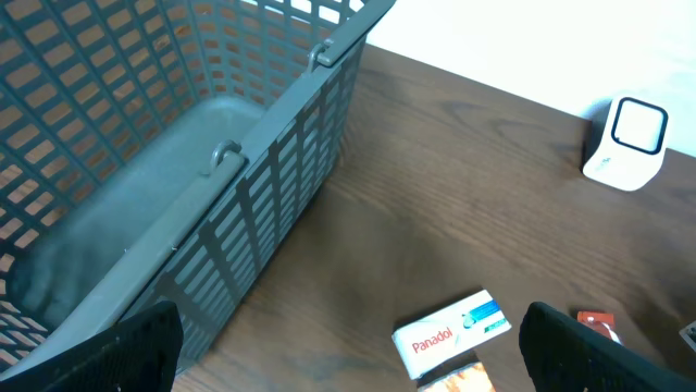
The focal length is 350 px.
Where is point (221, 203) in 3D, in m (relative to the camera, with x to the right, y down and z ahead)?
(-0.069, 0.004, 0.189)

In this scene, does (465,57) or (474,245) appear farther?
(465,57)

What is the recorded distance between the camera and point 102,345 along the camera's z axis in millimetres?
68

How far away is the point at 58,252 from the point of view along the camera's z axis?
39.5 centimetres

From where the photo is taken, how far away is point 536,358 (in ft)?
0.290

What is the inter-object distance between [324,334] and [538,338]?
347mm

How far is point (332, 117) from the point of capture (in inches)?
13.07

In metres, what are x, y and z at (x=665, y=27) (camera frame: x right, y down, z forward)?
(0.444, -0.237, 0.495)

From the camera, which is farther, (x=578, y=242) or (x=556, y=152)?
(x=556, y=152)

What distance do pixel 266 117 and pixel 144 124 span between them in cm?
34.1

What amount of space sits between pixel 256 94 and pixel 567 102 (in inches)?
21.28

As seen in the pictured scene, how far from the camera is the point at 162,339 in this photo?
86mm

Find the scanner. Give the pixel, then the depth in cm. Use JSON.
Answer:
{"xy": [630, 143], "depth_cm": 51.9}

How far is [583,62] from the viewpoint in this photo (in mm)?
572

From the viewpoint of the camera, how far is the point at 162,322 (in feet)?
0.283

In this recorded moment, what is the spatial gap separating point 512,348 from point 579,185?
295mm

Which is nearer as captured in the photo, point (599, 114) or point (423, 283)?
point (423, 283)

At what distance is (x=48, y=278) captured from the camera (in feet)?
1.249
